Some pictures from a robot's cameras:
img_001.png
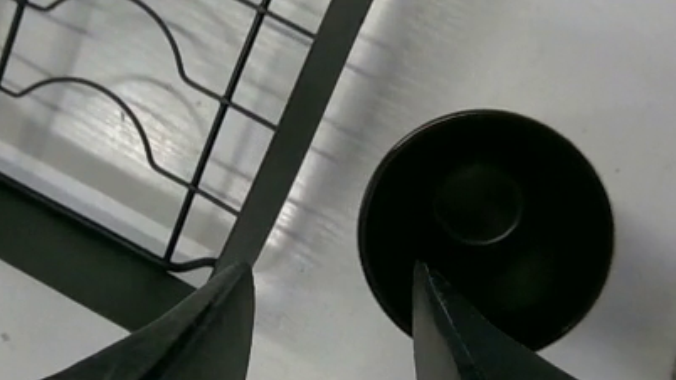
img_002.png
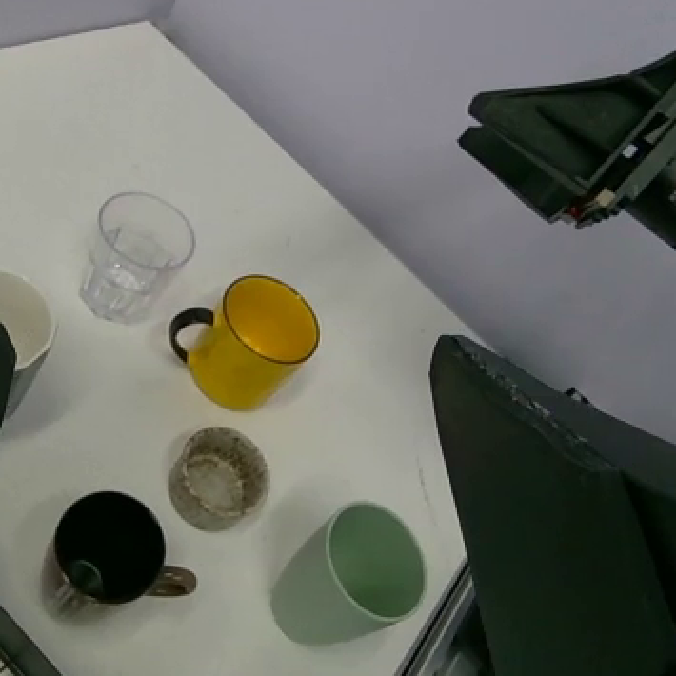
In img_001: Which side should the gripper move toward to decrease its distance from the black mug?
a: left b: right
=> b
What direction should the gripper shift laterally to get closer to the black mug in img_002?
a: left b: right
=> a
